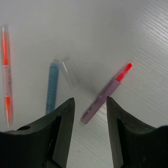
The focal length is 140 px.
### How far forward of the tool tip is the purple crayon @ (103, 95), along the tool axis? Tell me briefly.
2.6cm ahead.

### How far forward of the tool tip is the blue pen @ (52, 89), along the tool axis? Tell me briefly.
4.0cm ahead.

### Measure the sideways offset of the purple crayon @ (103, 95) from the jaws. Tell me briefly.
Roughly 1.6cm right.

